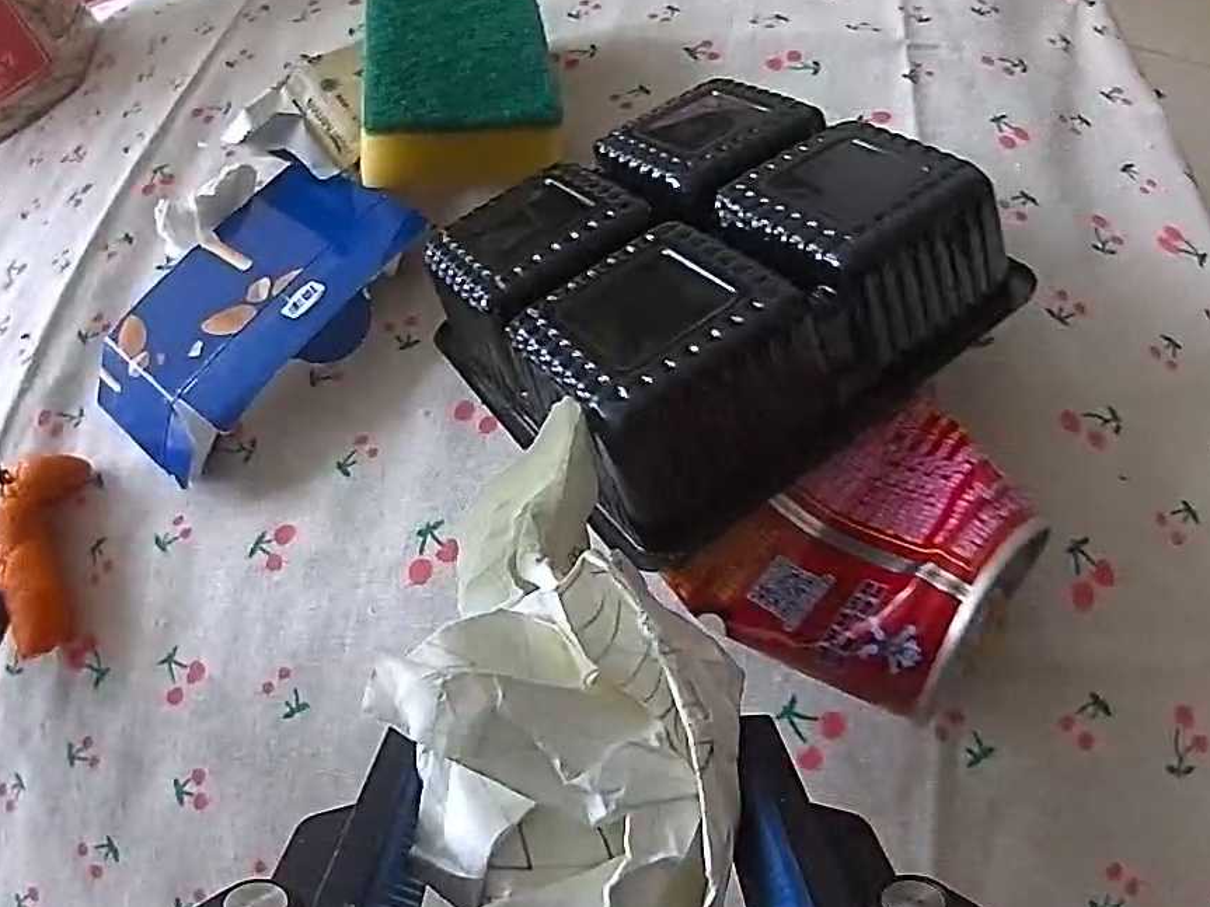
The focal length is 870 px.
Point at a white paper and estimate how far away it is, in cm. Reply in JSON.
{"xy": [567, 721], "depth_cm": 10.0}
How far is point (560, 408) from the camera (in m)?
0.14
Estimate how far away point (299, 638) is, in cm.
20.4
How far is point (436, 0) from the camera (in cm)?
25.0
